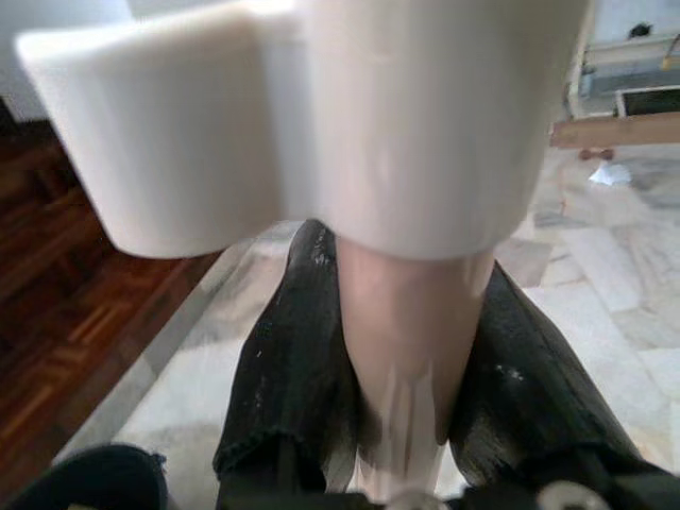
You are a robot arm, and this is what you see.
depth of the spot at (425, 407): 6 cm.
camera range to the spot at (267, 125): 7 cm.
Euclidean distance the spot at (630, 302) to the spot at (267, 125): 117 cm.
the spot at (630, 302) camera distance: 100 cm.
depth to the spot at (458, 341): 6 cm.
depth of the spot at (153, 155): 7 cm.
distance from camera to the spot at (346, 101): 6 cm.
